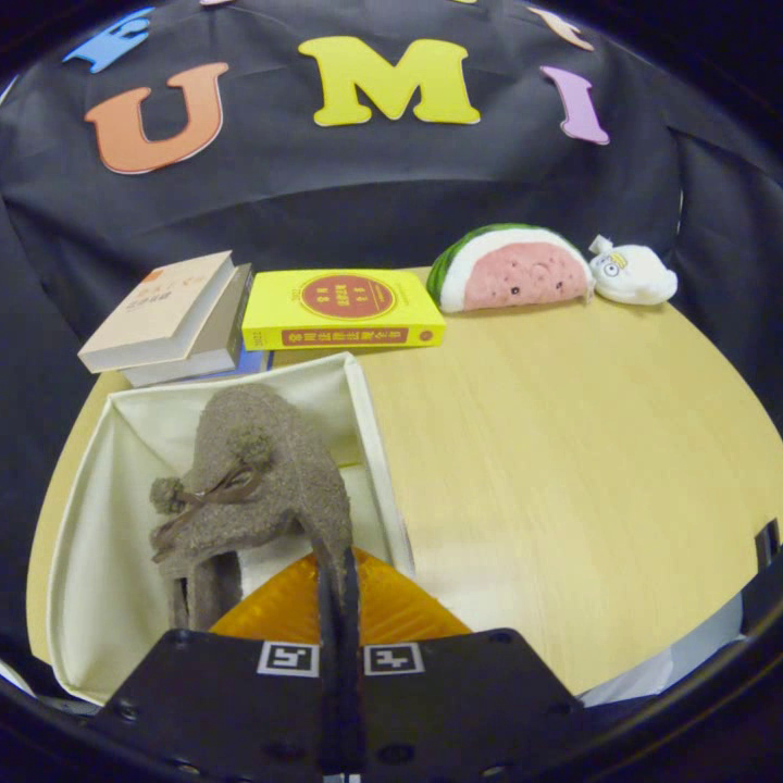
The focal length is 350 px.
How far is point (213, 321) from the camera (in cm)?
43.9
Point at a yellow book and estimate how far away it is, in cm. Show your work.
Position in the image: (318, 308)
Edges: (245, 311), (436, 305)
Apparent size = √((436 − 245)² + (311 − 305)²) = 191 px
Actual size ≈ 26.5 cm
Distance from the camera = focal length × actual size ÷ apparent size = 350 × 26.5 ÷ 191 = 48.6 cm
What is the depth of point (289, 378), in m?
0.22
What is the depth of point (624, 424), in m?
0.33
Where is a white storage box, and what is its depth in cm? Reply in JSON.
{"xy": [109, 605], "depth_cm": 14.5}
